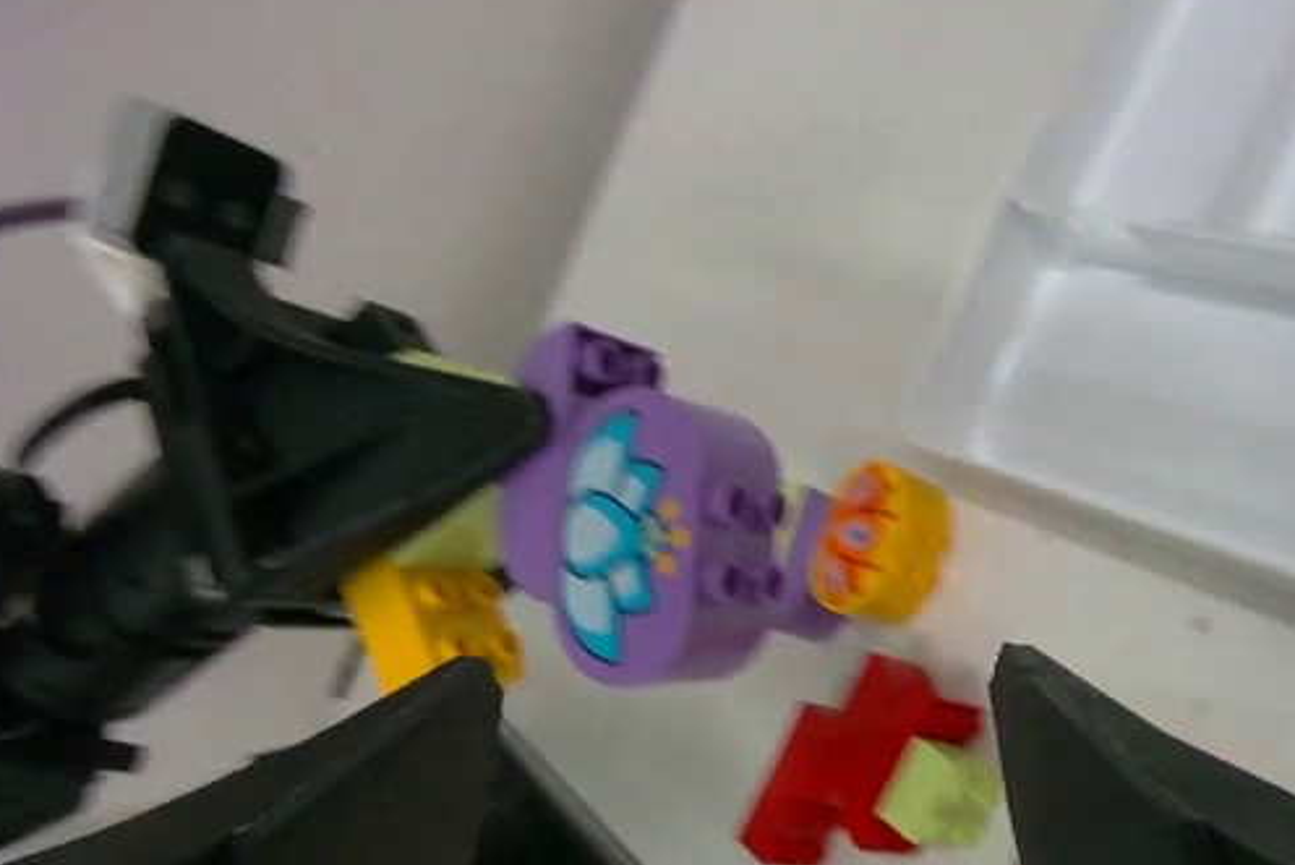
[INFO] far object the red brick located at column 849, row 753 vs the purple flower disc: red brick
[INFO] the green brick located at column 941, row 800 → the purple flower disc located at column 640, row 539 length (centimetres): 18.9
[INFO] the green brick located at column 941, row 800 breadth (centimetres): 4.1
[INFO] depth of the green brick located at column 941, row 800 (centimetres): 35.6
